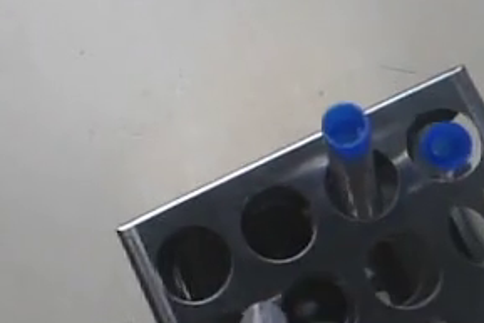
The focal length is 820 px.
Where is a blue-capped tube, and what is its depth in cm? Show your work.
Pixel: (345, 124)
Endpoints: (329, 164), (373, 159)
Size in pixels = sqrt((373 - 329)^2 + (164 - 159)^2) = 44 px
Actual size ≈ 1.1 cm
Depth = focal length * actual size / size in pixels = 820 * 1.1 / 44 = 20.5 cm
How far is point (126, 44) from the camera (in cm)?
32.7
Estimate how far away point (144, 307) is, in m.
0.305
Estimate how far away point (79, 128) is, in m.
0.320
